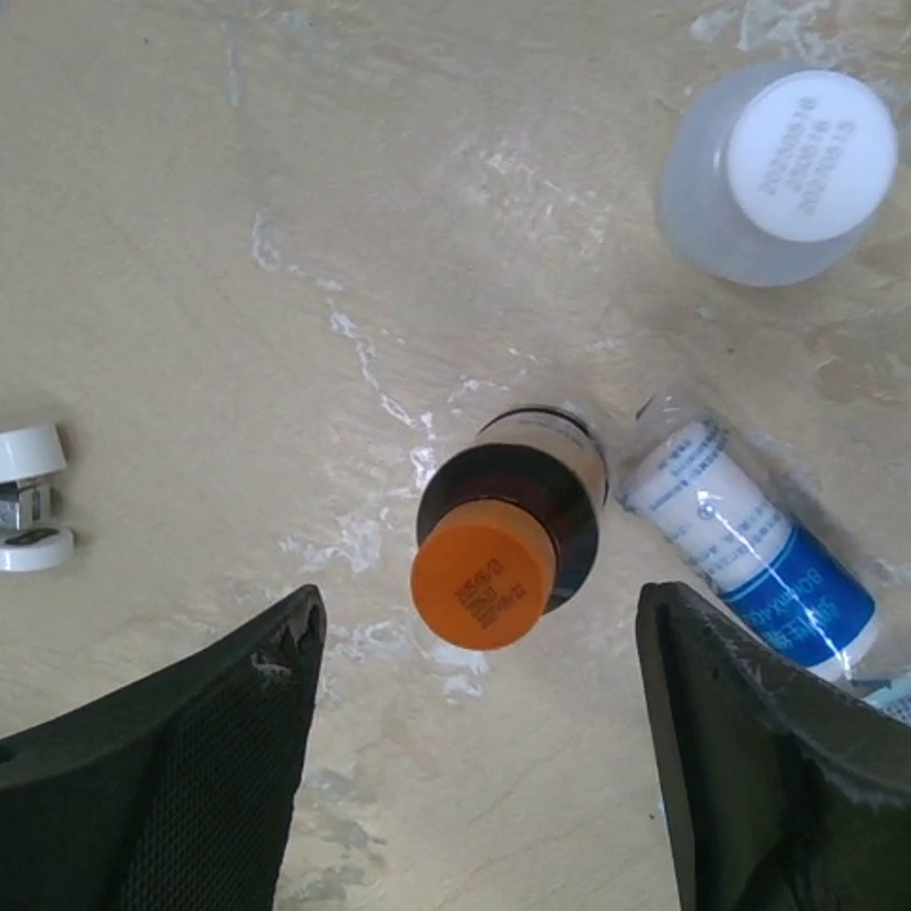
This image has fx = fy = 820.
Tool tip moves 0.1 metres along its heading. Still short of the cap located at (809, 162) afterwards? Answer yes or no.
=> no
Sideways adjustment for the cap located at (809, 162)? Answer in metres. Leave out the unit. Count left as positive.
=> -0.054
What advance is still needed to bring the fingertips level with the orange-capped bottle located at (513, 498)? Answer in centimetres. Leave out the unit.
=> 3.4
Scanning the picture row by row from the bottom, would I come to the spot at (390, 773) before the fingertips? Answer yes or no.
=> yes
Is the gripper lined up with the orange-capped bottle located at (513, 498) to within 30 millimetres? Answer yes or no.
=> yes
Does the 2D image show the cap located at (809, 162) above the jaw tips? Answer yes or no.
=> yes
